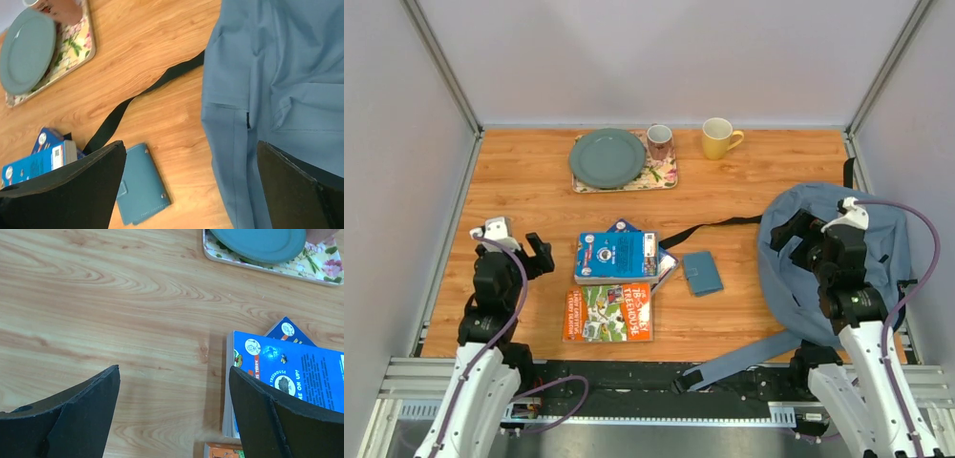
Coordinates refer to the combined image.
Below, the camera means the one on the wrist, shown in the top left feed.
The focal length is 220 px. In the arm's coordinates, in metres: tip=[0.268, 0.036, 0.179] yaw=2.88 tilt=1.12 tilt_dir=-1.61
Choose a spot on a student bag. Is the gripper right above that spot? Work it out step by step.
Student bag: pixel (336, 72)
Spot straight below the gripper: (230, 152)
Gap right in the image ≈ 0.116 m
Gap up in the image ≈ 0.082 m
Image right, in the arm's axes = (cos(yaw), sin(yaw)) = (cos(2.88), sin(2.88)) = (-0.966, 0.259)
Image up, in the arm's axes = (-sin(yaw), cos(yaw)) = (-0.259, -0.966)
Move = gap right × image right + gap up × image up = 0.116 × (-0.966, 0.259) + 0.082 × (-0.259, -0.966) = (-0.133, -0.049) m
Goal = tip + move = (0.268, 0.036) + (-0.133, -0.049) = (0.135, -0.013) m
Distance to move = √((-0.133)² + (-0.049)²) = 0.142 m
Lined up (within 0.02 m)? 0.142 ≥ 0.02, so no
